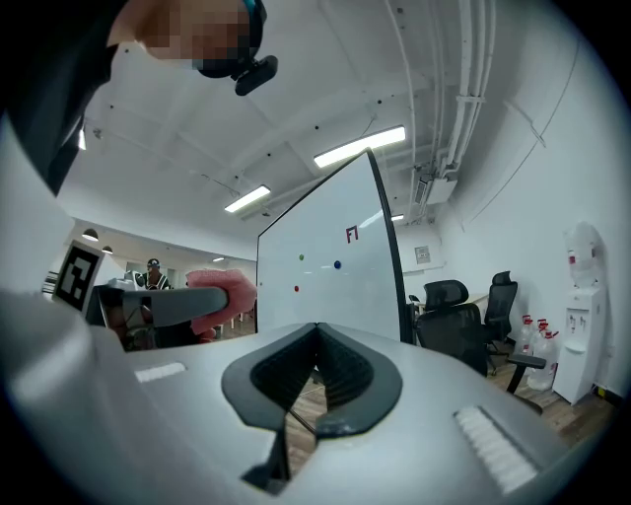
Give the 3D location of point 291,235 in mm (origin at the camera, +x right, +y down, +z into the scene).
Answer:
(-148, -90, 849)

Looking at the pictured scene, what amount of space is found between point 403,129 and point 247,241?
180.48 inches

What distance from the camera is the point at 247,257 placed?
171.02 inches

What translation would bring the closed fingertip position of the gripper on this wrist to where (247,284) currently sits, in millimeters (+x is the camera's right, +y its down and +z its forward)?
(-69, -16, 48)

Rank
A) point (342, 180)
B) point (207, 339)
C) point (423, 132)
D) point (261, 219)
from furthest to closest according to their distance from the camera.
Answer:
point (261, 219), point (423, 132), point (342, 180), point (207, 339)

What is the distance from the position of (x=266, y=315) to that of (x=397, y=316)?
90.9cm

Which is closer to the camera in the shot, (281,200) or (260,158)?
(260,158)

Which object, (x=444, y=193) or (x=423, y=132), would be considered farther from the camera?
(x=444, y=193)

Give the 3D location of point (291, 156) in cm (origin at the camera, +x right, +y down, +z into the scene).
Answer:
(-49.2, -181.9, 257.3)

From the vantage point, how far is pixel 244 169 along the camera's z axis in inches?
107.18

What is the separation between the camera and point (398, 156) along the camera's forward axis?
229.1 centimetres

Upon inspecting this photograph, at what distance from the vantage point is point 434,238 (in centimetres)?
398.7

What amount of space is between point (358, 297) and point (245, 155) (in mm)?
3155

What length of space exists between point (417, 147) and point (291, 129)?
2.243 metres

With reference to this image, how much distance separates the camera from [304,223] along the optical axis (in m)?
0.765

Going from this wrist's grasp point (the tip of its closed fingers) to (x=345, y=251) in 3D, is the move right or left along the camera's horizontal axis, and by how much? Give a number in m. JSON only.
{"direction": "right", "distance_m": 0.111}

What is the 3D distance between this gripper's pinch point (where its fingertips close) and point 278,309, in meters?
0.844

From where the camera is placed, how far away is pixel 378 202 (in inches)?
17.98

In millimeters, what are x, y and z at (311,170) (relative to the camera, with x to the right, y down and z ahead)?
(-125, -1714, 2943)

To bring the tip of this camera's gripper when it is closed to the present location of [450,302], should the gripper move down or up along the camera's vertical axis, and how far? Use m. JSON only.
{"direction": "down", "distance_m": 0.285}

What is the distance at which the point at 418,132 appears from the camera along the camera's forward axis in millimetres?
1849

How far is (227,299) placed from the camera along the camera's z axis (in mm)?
138

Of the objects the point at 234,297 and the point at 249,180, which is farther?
the point at 249,180

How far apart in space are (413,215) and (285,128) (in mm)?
4169

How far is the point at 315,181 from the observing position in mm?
3011

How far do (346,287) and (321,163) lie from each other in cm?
185.6

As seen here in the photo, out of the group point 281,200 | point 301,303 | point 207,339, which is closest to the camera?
point 207,339
